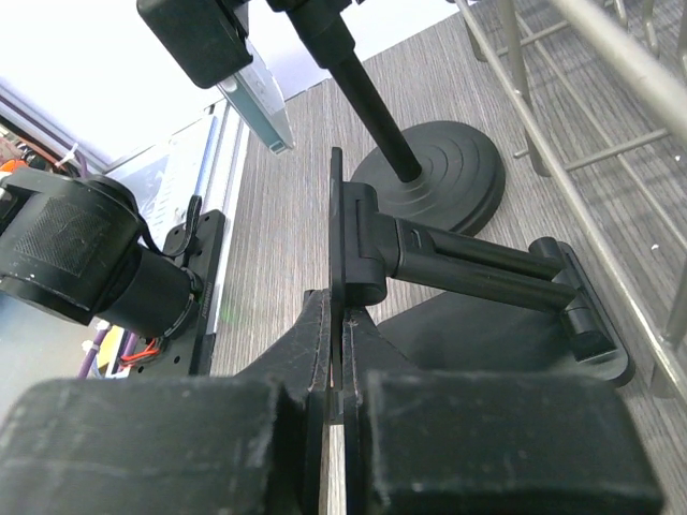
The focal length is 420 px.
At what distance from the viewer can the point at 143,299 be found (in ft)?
0.980

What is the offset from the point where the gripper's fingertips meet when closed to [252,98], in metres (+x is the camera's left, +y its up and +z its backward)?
(0.035, 0.084, -0.023)

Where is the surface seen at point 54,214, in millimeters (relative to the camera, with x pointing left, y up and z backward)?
(170, 25, -243)

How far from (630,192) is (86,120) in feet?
2.009

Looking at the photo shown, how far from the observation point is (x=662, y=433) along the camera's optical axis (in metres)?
0.165

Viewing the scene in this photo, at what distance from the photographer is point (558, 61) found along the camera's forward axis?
0.293 meters

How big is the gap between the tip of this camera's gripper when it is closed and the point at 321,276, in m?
0.151

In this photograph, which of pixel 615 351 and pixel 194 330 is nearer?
pixel 615 351

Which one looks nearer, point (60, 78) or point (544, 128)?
point (544, 128)

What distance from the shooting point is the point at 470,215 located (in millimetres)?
248

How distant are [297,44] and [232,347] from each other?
0.361 metres

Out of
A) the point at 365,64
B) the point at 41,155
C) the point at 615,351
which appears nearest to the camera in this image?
the point at 615,351

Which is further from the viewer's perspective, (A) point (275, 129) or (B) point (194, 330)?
(B) point (194, 330)

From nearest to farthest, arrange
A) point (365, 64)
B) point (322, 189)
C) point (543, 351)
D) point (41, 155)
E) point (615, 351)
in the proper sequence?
point (615, 351)
point (543, 351)
point (322, 189)
point (365, 64)
point (41, 155)

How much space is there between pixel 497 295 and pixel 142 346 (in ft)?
0.969

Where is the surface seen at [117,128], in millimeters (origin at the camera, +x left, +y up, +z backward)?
(307, 174, -562)

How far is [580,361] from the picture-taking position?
0.161m

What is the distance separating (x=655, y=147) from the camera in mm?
226

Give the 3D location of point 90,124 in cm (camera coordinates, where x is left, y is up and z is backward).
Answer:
(34.0, 17.7, -55.6)

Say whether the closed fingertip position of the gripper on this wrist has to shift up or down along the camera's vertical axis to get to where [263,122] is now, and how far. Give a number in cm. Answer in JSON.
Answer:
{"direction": "up", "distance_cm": 7.6}

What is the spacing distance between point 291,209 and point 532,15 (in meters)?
0.247

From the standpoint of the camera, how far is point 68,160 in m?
0.576

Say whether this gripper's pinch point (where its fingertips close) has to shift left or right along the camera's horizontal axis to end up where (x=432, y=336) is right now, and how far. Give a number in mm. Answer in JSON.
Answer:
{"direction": "right", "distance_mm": 47}

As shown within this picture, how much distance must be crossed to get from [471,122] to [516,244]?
0.368ft

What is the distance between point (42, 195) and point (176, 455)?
27.9 centimetres

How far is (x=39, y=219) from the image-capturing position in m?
0.240

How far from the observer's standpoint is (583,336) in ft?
0.499
